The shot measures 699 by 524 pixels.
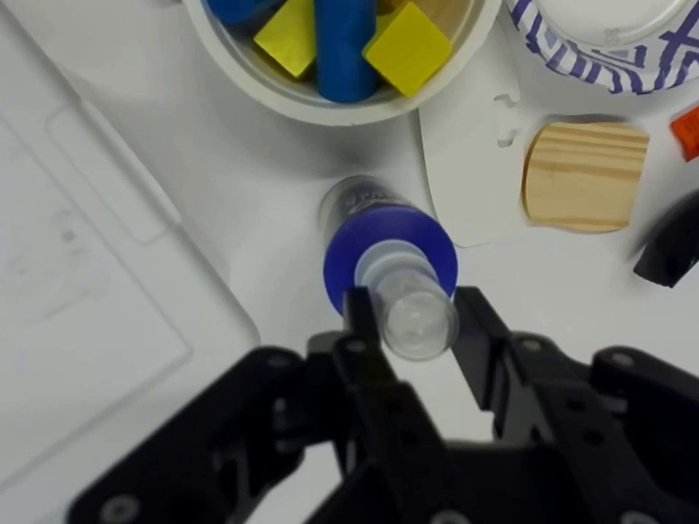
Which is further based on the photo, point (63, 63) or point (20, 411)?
point (63, 63)

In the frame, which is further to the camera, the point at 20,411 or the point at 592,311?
the point at 592,311

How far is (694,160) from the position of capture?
344 mm

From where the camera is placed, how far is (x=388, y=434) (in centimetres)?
9.0

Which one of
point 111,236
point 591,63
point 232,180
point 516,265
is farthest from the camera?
point 516,265

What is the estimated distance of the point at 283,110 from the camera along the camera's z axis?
10.26 inches

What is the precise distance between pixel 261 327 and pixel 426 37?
203mm

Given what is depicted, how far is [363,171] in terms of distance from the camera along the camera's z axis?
0.33 m

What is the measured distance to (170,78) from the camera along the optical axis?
1.008 feet

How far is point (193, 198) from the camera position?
326 mm

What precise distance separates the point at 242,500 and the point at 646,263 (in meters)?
0.32

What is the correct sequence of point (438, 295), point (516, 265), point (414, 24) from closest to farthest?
point (438, 295), point (414, 24), point (516, 265)

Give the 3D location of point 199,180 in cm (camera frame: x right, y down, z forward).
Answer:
(-9.2, -5.0, 32.3)

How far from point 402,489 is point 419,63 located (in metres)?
0.21

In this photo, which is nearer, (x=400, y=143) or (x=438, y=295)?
(x=438, y=295)

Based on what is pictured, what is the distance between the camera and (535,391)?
0.10m

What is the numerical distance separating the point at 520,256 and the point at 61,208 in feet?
0.88

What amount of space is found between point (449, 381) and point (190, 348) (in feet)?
0.68

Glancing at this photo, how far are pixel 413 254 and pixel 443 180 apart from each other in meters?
0.16

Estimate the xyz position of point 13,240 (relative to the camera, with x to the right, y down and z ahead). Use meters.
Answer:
(-0.135, -0.009, 0.207)

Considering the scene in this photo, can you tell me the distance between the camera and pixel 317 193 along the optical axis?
1.086 feet

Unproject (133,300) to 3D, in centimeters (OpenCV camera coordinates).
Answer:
(-8.9, 1.6, 21.4)

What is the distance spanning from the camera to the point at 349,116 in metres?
0.26
